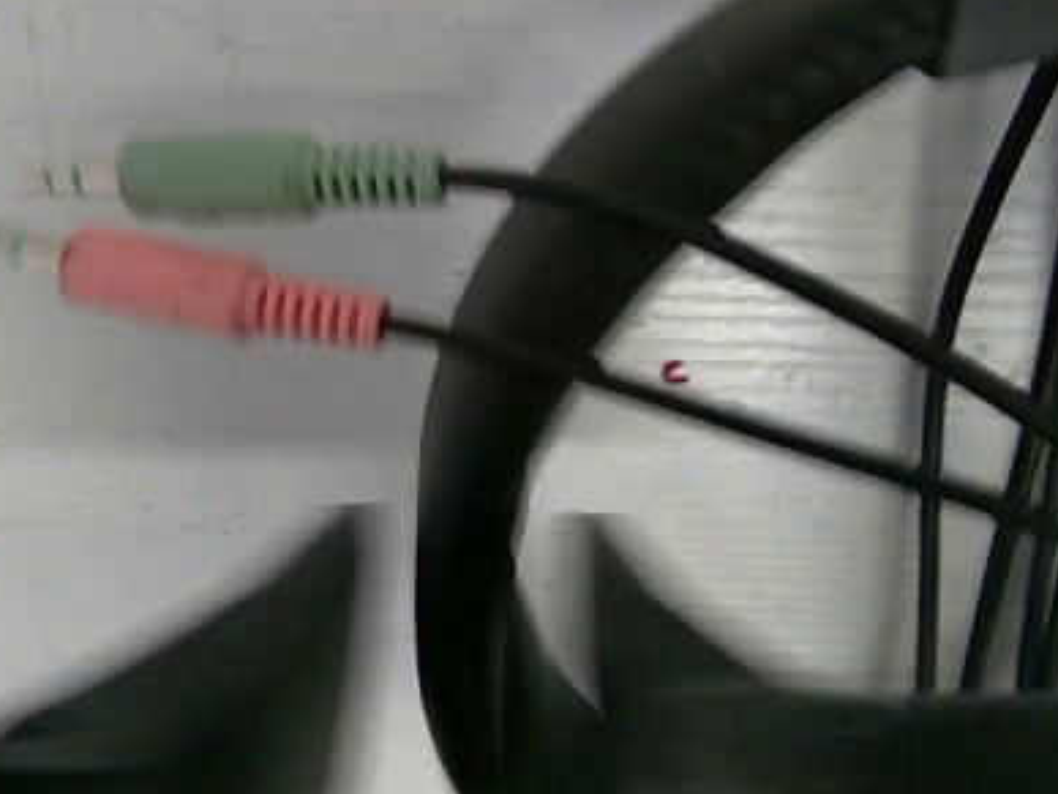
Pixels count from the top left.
### How wide should I open the fingers to get around the green plug at column 175, row 173? [m]
0.011

### Guess how far the green plug at column 175, row 173 is from the lens. [m]
0.153

### Okay, and how long is the green plug at column 175, row 173? [m]
0.046

